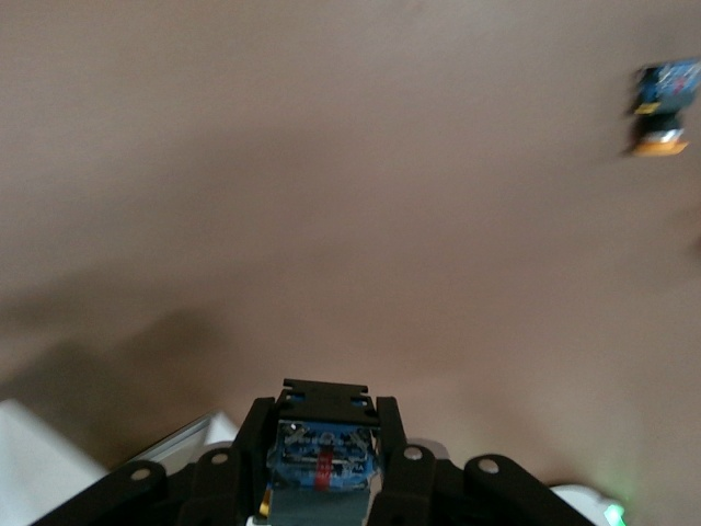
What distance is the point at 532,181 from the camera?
42.1 cm

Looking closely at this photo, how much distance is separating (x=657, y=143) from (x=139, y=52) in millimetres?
466

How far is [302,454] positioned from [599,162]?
41.5cm

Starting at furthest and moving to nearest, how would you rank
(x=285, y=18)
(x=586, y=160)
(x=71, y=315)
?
(x=71, y=315) → (x=586, y=160) → (x=285, y=18)

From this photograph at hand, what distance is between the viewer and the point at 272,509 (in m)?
0.142

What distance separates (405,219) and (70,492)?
380 mm

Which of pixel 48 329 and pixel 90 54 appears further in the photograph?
pixel 48 329

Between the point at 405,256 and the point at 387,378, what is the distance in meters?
0.156

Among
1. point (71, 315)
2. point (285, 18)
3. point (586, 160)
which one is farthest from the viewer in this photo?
point (71, 315)

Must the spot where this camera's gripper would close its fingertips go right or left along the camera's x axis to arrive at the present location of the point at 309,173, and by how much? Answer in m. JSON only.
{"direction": "left", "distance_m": 0.031}

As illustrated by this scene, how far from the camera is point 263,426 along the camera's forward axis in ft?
0.455

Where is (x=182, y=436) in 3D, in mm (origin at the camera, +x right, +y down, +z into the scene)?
(-201, 203, 496)

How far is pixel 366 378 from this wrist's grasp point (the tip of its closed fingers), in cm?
34.7

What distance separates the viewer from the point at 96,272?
42.6 cm

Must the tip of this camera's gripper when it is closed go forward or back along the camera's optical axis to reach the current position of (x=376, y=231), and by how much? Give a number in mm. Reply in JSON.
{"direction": "forward", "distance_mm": 267}

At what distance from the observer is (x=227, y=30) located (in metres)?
0.351

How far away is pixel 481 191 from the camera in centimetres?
42.1

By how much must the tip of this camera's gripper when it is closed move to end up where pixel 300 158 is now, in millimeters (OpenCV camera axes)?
(-38, -159, 233)

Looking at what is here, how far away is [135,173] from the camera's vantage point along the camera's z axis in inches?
15.39

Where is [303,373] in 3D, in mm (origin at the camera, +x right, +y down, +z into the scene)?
(-57, 126, 493)

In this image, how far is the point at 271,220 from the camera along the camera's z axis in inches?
16.47

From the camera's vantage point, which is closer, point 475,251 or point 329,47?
point 329,47

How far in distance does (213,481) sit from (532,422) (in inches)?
21.30

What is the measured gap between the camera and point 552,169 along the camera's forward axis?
1.367ft

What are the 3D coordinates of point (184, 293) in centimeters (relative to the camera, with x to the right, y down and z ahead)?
(-17.6, 3.0, 44.2)

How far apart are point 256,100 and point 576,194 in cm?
32.6

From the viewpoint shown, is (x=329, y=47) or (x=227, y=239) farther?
(x=227, y=239)
